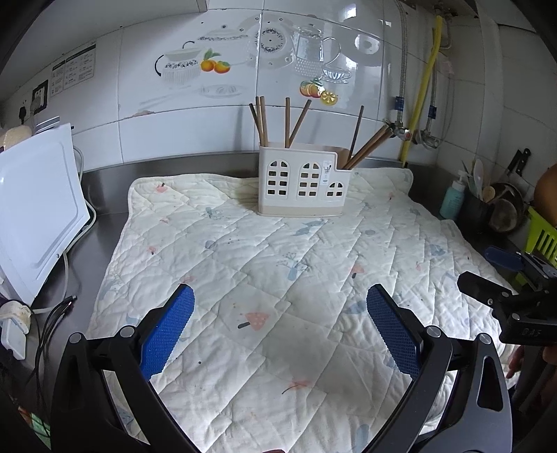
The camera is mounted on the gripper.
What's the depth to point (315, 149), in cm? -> Maybe 44.1 cm.
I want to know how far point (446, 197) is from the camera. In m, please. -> 0.516 m.
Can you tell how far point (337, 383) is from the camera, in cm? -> About 16.7 cm from the camera.
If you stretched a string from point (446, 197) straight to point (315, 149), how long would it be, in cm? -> 45.2 cm
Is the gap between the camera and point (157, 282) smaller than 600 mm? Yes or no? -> yes
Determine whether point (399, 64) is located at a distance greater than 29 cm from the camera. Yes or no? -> yes
